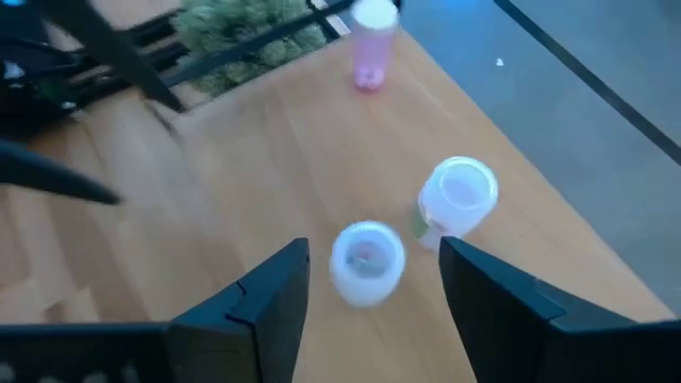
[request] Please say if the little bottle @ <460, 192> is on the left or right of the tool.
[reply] Right.
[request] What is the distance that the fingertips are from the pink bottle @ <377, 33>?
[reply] 15.1 centimetres.
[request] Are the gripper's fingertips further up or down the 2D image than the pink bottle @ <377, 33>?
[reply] Down.
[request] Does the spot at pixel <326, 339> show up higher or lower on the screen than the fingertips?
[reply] Lower.
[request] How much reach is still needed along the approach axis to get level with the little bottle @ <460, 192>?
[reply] 5.4 centimetres.
